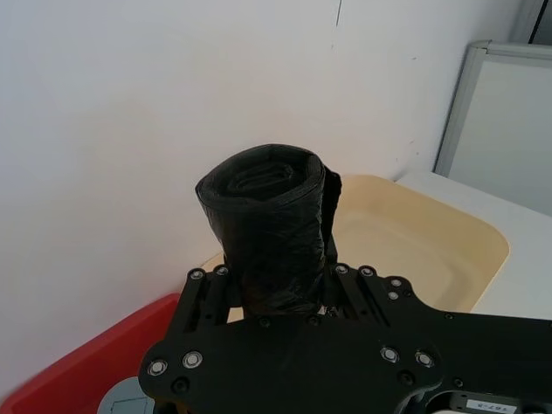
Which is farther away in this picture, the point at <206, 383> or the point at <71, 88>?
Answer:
The point at <71, 88>.
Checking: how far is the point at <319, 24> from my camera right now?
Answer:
Approx. 39.5 centimetres.
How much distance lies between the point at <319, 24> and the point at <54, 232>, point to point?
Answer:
Approx. 34.6 centimetres.
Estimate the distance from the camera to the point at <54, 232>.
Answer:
Approx. 27.9 centimetres.
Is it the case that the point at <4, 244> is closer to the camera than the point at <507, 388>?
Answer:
No.
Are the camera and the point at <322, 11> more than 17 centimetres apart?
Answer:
Yes.
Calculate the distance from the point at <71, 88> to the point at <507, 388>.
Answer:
Approx. 29.6 centimetres.
